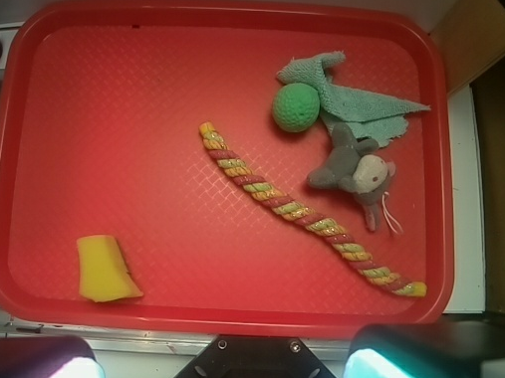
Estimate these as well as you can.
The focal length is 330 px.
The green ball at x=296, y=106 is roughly 1.5 inches across.
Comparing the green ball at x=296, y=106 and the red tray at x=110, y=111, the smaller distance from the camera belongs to the green ball.
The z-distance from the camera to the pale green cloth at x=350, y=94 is 11.4 inches.
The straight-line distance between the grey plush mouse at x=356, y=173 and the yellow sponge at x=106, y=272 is 8.4 inches.
